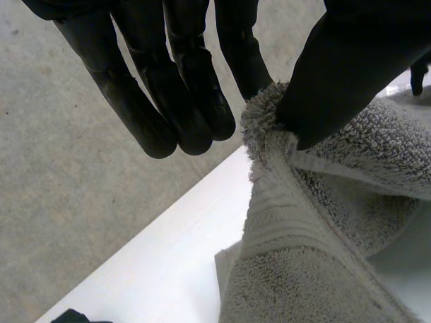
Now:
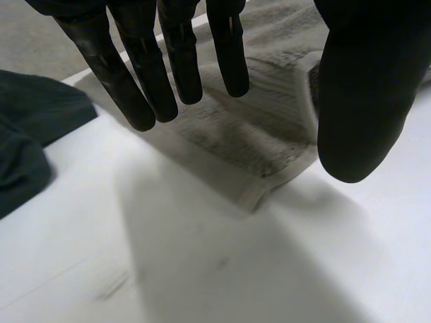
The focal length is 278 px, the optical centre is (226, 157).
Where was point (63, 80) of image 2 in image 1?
[90, 274]
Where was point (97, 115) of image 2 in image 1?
out of view
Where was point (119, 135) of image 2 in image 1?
out of view
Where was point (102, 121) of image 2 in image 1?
out of view
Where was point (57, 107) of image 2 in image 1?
out of view
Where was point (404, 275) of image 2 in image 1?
out of view
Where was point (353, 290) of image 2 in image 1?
out of view
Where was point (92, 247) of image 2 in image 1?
out of view
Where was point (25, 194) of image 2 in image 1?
out of view
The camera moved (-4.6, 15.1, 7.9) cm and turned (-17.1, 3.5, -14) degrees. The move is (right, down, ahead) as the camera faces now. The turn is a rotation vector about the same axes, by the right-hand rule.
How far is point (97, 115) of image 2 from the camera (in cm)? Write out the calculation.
Match in image 1: out of view, so can't triangulate
Depth by eye ≈ 31.3 cm
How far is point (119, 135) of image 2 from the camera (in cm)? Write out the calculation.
Match in image 1: out of view, so can't triangulate
Depth by eye ≈ 25.9 cm
